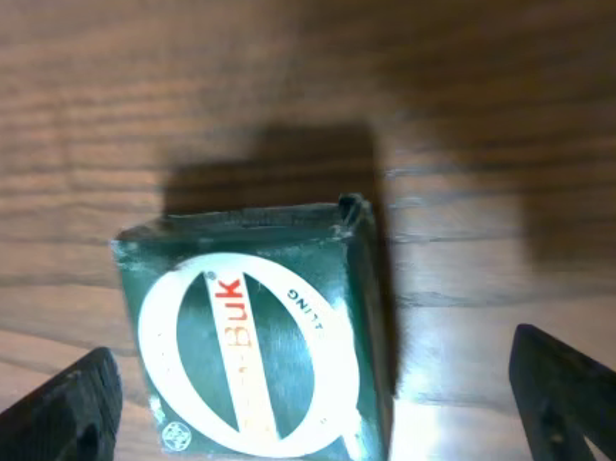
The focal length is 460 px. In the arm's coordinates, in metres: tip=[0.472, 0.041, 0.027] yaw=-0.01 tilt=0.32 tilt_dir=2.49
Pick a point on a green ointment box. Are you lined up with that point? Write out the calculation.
Green ointment box: pixel (249, 281)
Spot straight below the gripper: (310, 353)
Gap right in the image ≈ -0.014 m
Gap up in the image ≈ 0.016 m
Image right, in the arm's axes = (cos(yaw), sin(yaw)) = (cos(-0.01), sin(-0.01)) = (1.000, -0.010)
Image up, in the arm's axes = (-sin(yaw), cos(yaw)) = (0.010, 1.000)
Move = gap right × image right + gap up × image up = -0.014 × (1.000, -0.010) + 0.016 × (0.010, 1.000) = (-0.014, 0.016) m
New position = tip + move = (0.472, 0.041) + (-0.014, 0.016) = (0.458, 0.057) m
Distance to move = √((-0.014)² + 0.016²) = 0.021 m
Lined up (within 0.02 m)? 0.021 ≥ 0.02, so no
